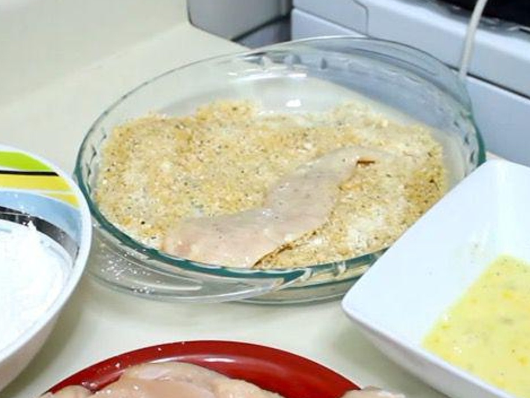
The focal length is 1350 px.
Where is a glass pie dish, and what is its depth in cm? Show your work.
Position in the image: (276, 93)
Edge pixels: (91, 254), (443, 65)
Size in pixels = sqrt((443 - 91)^2 + (254 - 65)^2) = 400 px
Physical size ≈ 26.0 cm
Depth = focal length * physical size / size in pixels = 1350 * 26.0 / 400 = 87.8 cm
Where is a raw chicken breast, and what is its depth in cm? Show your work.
Position in the image: (274, 217)
Edge pixels: (173, 254), (387, 153)
Size in pixels = sqrt((387 - 173)^2 + (254 - 153)^2) = 237 px
Physical size ≈ 13.7 cm
Depth = focal length * physical size / size in pixels = 1350 * 13.7 / 237 = 78.0 cm
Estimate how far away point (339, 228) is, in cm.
78.6
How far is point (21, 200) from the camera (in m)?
0.789
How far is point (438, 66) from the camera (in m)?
0.867
